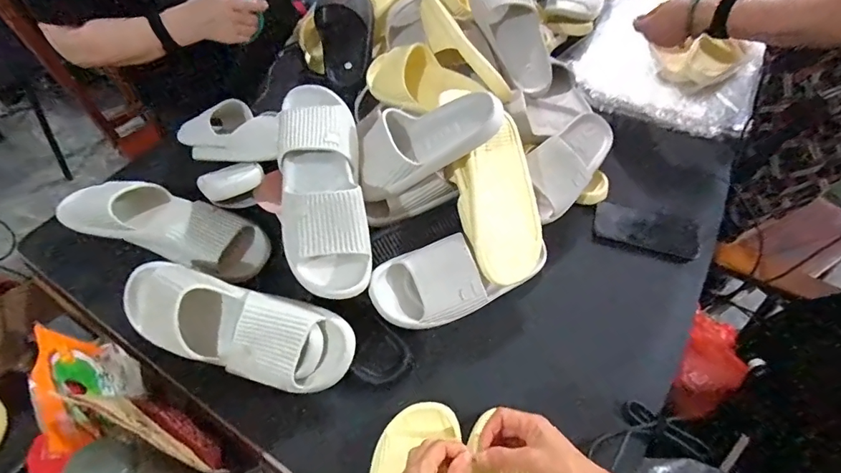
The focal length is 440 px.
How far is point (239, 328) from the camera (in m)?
0.523
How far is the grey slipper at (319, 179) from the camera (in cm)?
60.7
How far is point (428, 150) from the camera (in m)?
0.586
